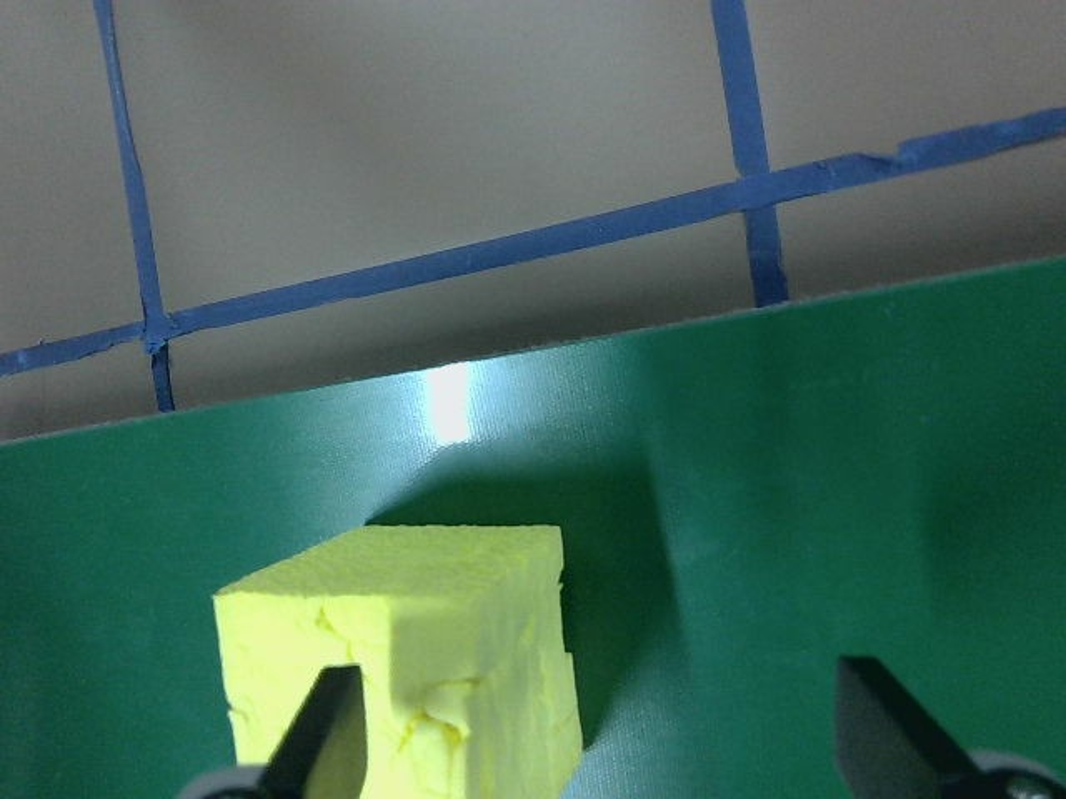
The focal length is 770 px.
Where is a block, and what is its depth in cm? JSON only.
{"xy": [445, 615], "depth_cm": 15.2}
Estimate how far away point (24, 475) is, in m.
0.255
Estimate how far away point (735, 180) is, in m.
0.243
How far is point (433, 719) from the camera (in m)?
0.153
